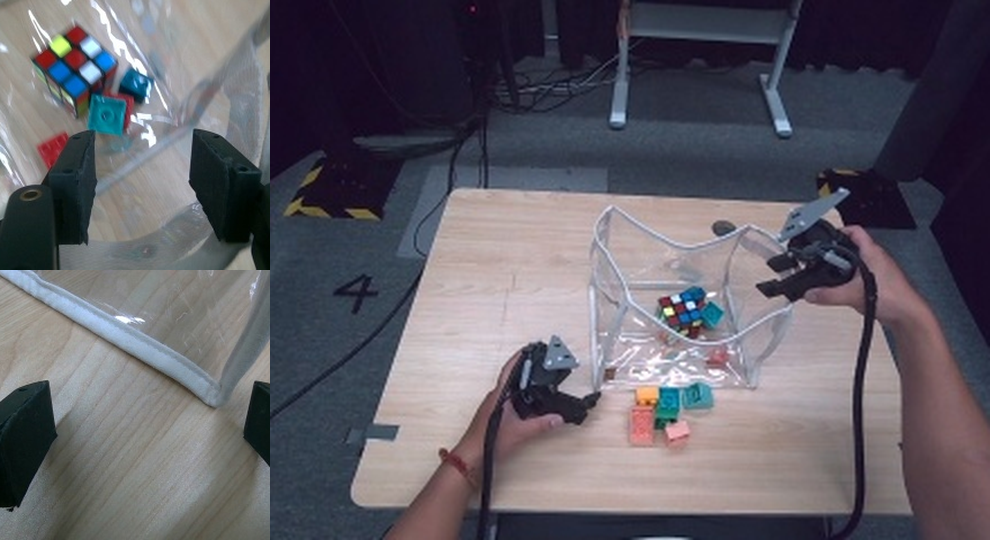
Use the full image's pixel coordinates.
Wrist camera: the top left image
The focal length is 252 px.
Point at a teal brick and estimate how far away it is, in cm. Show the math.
Location: (107, 115)
Opposite edges: (103, 133), (111, 97)
Apparent size = sqrt((111 - 103)^2 + (133 - 97)^2) = 37 px
True size ≈ 3.4 cm
Depth = focal length * true size / apparent size = 252 * 3.4 / 37 = 23.2 cm
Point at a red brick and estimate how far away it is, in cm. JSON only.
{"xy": [54, 147], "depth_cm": 24.0}
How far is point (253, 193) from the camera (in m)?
0.070
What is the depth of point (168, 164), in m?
0.271
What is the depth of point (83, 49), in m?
0.226
